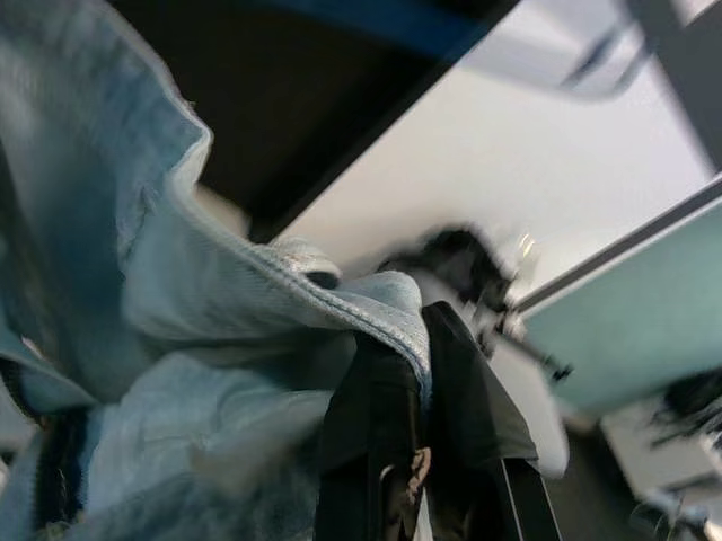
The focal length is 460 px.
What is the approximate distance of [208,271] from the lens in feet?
0.324

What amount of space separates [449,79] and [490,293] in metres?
0.506

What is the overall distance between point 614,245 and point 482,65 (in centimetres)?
70.1

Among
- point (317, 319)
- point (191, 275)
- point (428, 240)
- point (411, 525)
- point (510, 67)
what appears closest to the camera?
point (411, 525)

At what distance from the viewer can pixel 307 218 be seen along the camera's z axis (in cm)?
114.9

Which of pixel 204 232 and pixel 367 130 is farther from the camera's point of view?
pixel 367 130

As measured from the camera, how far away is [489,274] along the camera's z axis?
113.2cm

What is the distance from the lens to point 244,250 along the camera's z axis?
87 mm

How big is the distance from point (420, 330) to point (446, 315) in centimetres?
1.6

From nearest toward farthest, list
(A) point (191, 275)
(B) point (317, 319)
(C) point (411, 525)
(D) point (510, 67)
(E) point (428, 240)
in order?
(C) point (411, 525), (B) point (317, 319), (A) point (191, 275), (D) point (510, 67), (E) point (428, 240)

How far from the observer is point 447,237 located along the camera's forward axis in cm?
118.6

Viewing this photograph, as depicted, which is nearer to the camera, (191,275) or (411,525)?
(411,525)

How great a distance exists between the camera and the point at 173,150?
135mm

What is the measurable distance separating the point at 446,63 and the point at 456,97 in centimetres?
7.8

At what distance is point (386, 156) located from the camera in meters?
1.049

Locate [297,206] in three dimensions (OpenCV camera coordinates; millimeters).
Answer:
(-156, -140, 1114)

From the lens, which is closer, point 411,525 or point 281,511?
point 411,525

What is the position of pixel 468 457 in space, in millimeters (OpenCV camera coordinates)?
(15, 28, 66)

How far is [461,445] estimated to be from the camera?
0.067 m

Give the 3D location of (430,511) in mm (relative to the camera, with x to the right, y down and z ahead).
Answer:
(10, 36, 65)

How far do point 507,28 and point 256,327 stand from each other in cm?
97.5

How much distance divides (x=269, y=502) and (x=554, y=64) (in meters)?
1.057

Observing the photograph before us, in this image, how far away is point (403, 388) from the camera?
69 mm
